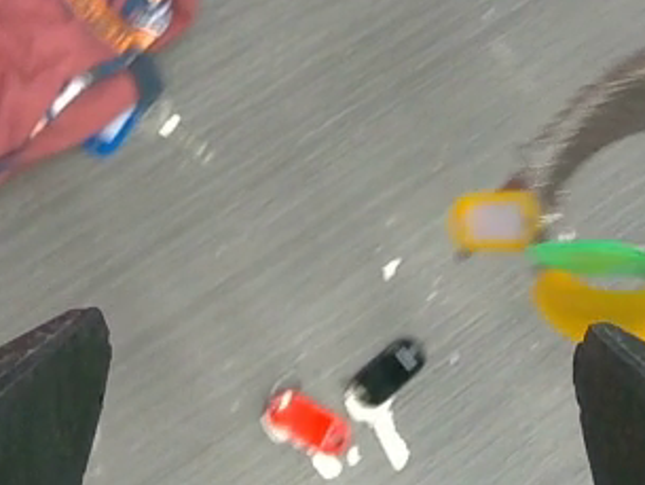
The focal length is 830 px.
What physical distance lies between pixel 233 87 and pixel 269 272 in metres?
0.108

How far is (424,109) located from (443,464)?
0.677ft

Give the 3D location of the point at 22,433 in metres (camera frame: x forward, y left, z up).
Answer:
(0.112, 0.040, -0.025)

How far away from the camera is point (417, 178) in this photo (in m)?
0.486

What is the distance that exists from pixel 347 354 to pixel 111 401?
0.427ft

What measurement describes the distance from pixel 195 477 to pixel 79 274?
125 mm

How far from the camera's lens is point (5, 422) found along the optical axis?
106mm

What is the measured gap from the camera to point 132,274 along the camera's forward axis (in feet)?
1.490

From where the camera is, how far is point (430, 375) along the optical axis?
0.471 meters

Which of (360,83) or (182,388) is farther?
(360,83)

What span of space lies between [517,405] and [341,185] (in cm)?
16.3

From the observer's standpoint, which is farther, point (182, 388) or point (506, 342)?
point (506, 342)

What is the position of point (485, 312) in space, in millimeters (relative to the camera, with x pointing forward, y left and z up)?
(481, -95, -41)

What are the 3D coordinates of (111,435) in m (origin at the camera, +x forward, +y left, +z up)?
(0.441, 0.111, -0.102)

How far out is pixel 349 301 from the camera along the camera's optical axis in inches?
18.50

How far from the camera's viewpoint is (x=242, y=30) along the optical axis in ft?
1.582

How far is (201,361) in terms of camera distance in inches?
17.85

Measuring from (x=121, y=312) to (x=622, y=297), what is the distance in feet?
0.980

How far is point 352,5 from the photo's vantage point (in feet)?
1.623

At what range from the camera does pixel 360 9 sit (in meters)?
0.495

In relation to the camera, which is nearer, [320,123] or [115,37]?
[115,37]
